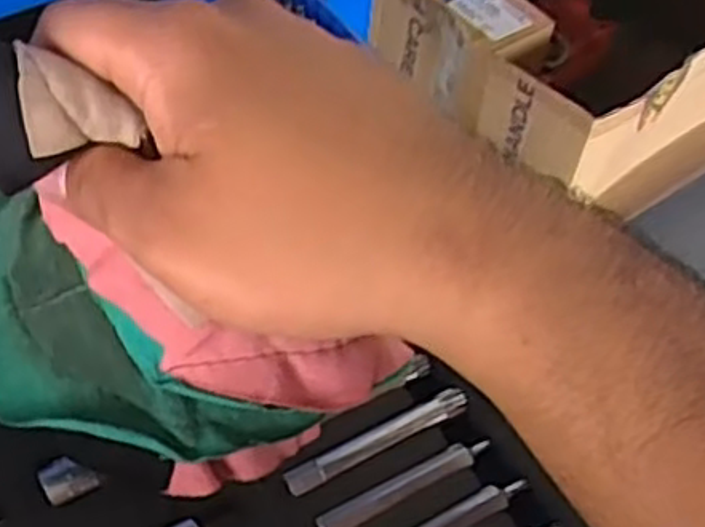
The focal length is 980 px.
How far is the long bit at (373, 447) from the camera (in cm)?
33.8
